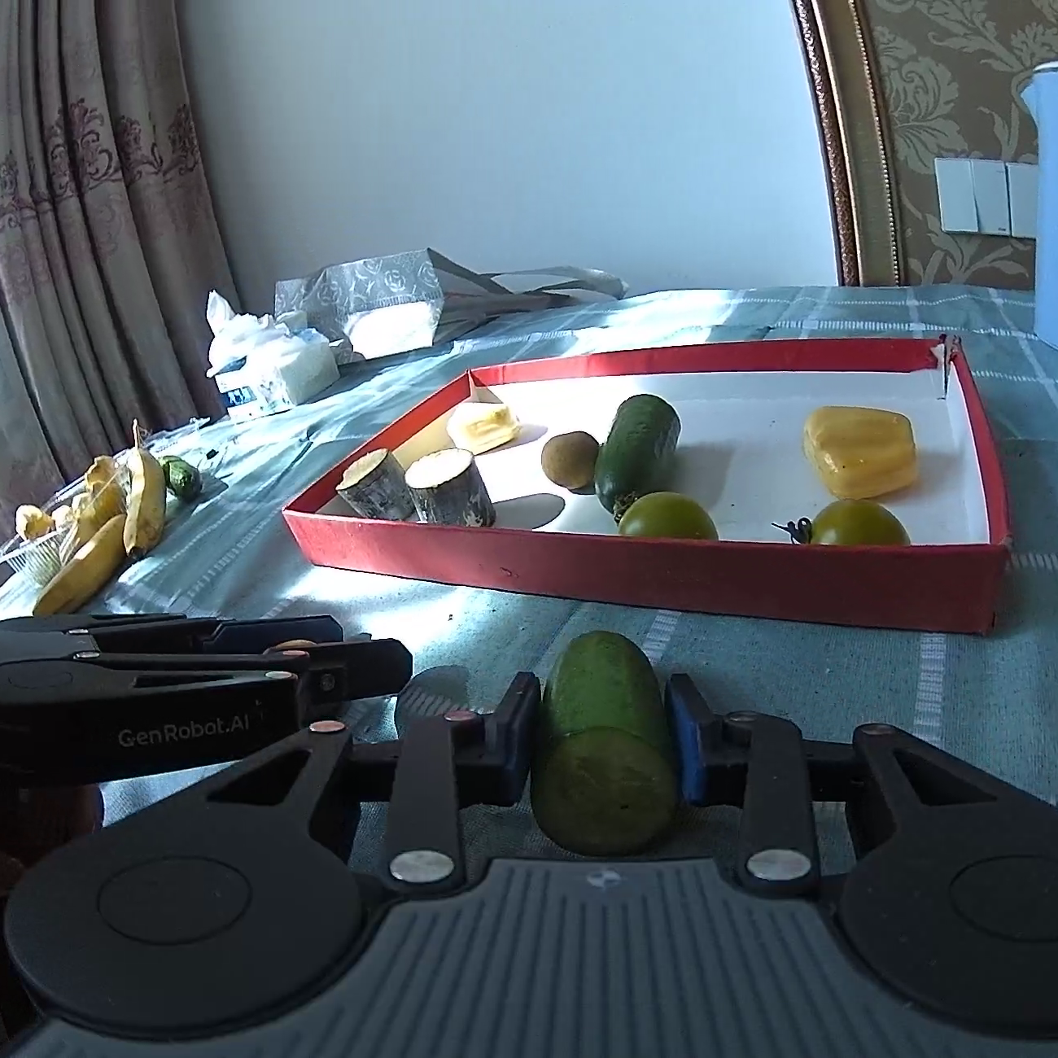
* **more remote of the cucumber at pixel [636, 456] and the red tray at pixel [925, 585]:** The cucumber.
* **the cucumber at pixel [636, 456] physical width:** 3 centimeters.
